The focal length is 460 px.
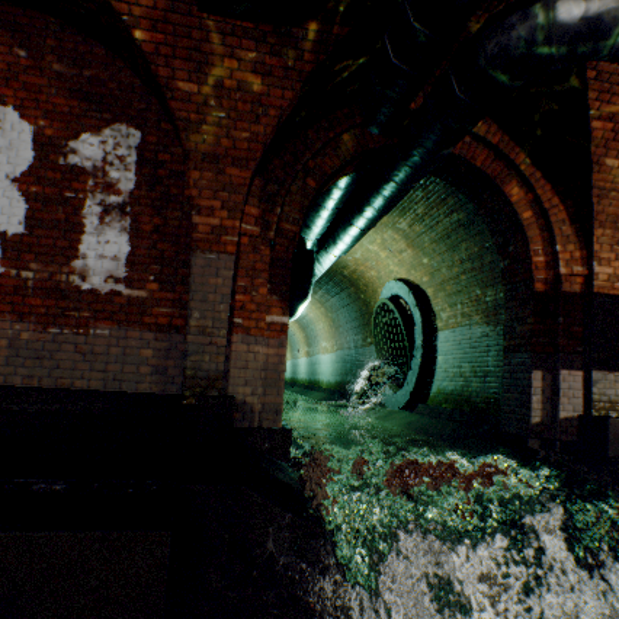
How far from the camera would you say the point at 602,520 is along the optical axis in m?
3.72

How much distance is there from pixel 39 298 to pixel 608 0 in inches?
224

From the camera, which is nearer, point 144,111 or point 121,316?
point 121,316

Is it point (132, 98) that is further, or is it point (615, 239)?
point (615, 239)

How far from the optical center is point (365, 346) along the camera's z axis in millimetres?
15782

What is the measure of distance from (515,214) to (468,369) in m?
3.61

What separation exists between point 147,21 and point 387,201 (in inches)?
150

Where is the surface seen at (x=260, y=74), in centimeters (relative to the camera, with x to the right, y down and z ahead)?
(-49, -237, 491)

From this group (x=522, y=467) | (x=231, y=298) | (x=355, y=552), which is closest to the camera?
(x=355, y=552)

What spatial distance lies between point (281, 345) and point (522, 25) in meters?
3.73

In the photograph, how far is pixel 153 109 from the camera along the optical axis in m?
5.46

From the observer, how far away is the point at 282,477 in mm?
4120

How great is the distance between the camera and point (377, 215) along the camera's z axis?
303 inches

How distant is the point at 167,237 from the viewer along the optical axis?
5.29 m

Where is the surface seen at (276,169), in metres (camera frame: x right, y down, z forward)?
(-0.37, -1.59, 5.47)

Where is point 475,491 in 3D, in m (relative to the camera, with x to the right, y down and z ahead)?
(1.89, 2.08, 5.10)

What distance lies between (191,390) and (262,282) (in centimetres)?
141

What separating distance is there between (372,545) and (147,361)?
320 centimetres

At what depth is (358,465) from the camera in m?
6.29

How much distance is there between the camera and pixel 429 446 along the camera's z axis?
24.9 feet

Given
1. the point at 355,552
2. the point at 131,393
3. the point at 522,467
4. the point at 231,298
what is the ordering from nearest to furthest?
the point at 355,552 < the point at 131,393 < the point at 231,298 < the point at 522,467

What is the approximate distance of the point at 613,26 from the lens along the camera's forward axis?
357 centimetres

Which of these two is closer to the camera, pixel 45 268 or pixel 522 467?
pixel 45 268
